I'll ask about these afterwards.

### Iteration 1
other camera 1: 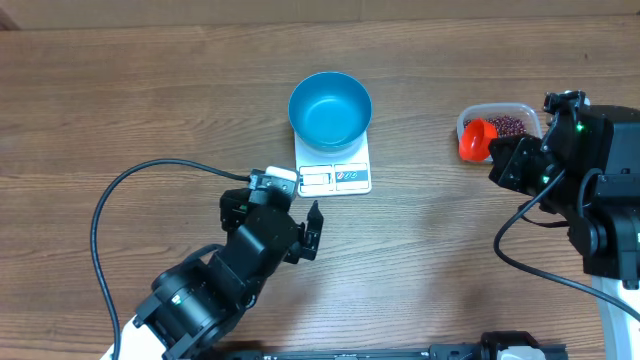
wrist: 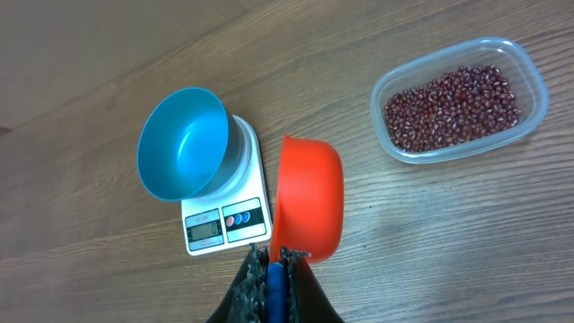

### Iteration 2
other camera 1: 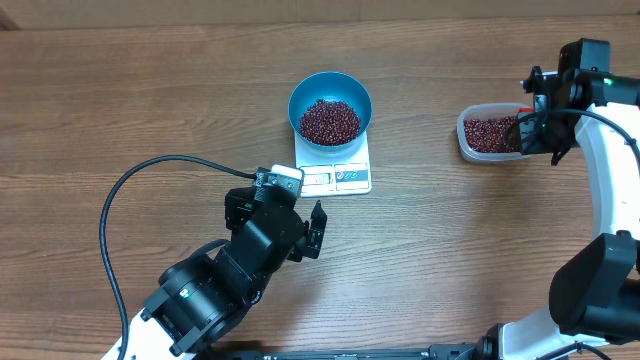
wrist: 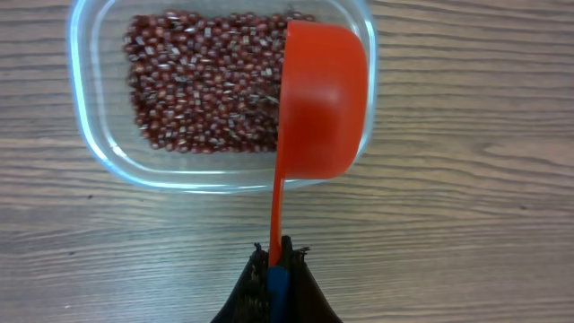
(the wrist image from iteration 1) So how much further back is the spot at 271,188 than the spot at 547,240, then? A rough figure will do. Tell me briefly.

Around 0.15m, I think.

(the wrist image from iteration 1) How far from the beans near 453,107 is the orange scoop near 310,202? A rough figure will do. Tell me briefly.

Roughly 0.29m.

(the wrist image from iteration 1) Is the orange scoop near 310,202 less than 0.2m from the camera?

Yep

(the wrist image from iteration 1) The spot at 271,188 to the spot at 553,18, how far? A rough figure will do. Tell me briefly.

About 0.42m, straight-line.

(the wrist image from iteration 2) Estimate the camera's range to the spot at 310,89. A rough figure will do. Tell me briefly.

Around 0.09m.

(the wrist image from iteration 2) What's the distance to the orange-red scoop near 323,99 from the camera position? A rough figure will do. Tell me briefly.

0.09m or so.

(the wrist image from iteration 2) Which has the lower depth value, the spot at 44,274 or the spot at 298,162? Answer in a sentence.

The spot at 298,162 is closest.

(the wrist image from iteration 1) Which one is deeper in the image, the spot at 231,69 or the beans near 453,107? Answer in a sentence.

The farther one is the spot at 231,69.

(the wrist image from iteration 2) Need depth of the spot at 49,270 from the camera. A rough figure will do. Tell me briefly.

0.23m, roughly.

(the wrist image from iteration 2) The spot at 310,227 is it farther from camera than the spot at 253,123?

Yep

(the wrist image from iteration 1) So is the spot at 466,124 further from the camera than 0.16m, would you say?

Yep

